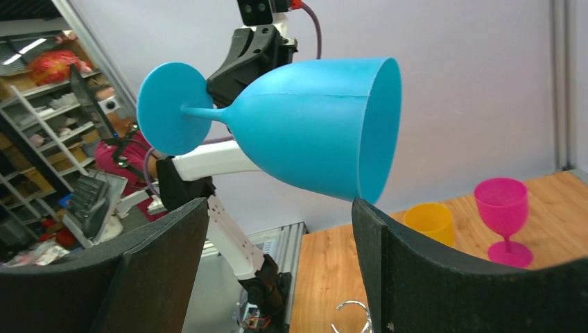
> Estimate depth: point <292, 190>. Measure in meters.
Point <292, 190> sits about 0.933 m away.
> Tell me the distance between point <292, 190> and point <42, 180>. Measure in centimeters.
I get 449.4 cm.
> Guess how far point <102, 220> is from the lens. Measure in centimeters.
I'd estimate 74.9 cm.
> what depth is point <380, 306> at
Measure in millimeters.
Maybe 104 mm.
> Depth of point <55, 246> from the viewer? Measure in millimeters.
Depth: 3180 mm.
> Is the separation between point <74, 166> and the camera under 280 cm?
no
